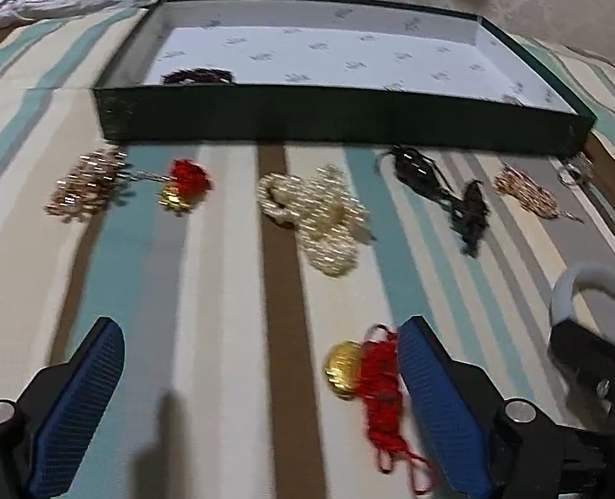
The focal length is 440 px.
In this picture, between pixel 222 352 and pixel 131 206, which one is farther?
pixel 131 206

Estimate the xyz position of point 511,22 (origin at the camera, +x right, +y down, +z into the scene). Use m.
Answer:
(0.486, -0.505, 0.829)

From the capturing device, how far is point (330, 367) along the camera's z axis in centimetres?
15.0

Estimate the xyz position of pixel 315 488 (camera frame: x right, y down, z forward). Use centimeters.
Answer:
(0.4, 7.5, 12.2)

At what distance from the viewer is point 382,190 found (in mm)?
225

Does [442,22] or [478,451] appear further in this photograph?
[442,22]

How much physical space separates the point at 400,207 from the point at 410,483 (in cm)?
13.4

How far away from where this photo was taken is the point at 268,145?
0.243 m

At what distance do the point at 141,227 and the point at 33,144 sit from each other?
0.114 m

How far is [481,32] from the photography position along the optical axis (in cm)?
39.2

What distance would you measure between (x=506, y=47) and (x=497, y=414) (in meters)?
0.388

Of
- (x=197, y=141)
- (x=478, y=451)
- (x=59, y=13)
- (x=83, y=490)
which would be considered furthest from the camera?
(x=59, y=13)

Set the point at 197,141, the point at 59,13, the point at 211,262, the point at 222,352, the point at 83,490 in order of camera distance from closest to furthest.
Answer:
1. the point at 83,490
2. the point at 222,352
3. the point at 211,262
4. the point at 197,141
5. the point at 59,13

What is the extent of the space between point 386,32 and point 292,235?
0.304 meters

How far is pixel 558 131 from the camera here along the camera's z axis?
0.254 meters

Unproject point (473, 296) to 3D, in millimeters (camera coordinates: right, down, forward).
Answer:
(73, 21, 182)

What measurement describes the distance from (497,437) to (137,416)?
0.111m

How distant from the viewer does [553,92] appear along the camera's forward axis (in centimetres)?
29.7

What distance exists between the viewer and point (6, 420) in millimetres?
62

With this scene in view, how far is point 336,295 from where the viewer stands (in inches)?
6.92

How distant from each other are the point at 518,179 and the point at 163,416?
8.96 inches

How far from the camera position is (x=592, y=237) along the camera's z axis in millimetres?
217

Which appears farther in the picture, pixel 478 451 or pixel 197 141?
pixel 197 141
